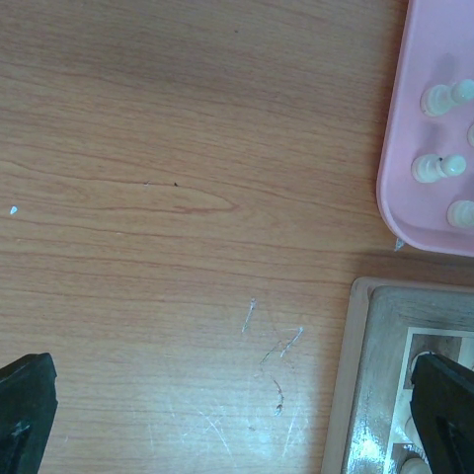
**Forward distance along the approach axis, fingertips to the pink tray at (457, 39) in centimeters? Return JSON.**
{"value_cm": 16.5}

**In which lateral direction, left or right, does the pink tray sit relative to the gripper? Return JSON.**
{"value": "right"}

